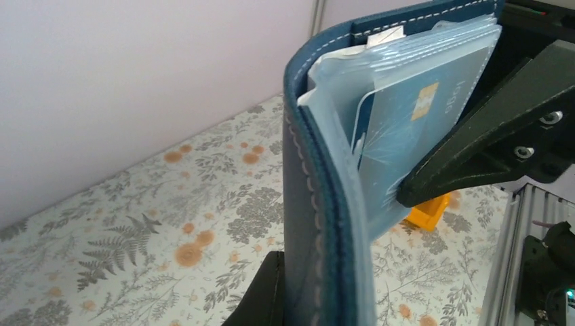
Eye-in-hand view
What distance is point <184, 197> from the camera at?
=> 60.0 cm
Measure point <184, 209> to point <110, 28>, straight line.
=> 33.9 cm
what depth is point <137, 139> at
=> 62.7 cm
Give the depth of point <201, 150> relative to the camera.
=> 71.4 cm
What distance is point <538, 214> from the camera at?
=> 69.0 cm
